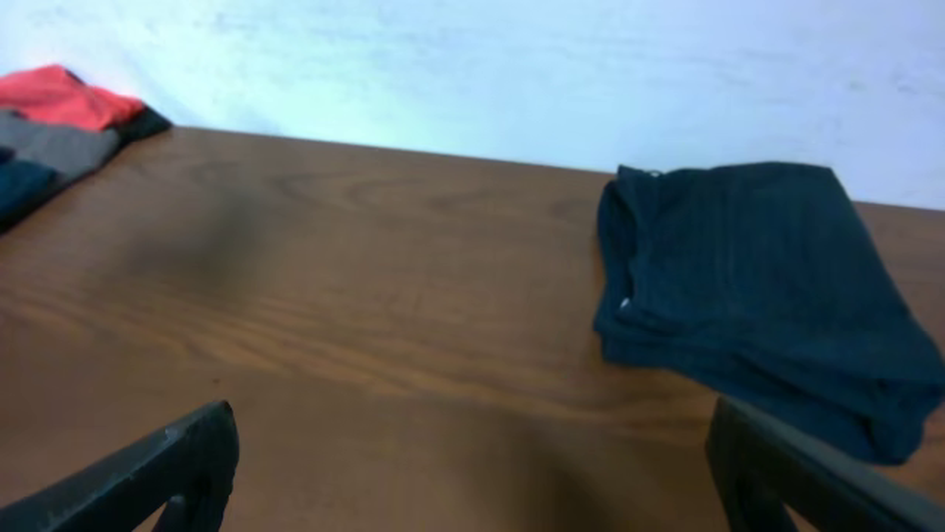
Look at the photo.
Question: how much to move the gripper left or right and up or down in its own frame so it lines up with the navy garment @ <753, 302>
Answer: To center the navy garment @ <753, 302> on the tool axis, the gripper moves 24.2 cm to the right and 12.7 cm down.

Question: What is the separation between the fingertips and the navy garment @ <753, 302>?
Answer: The navy garment @ <753, 302> is located 39.6 cm from the end effector's fingertips.

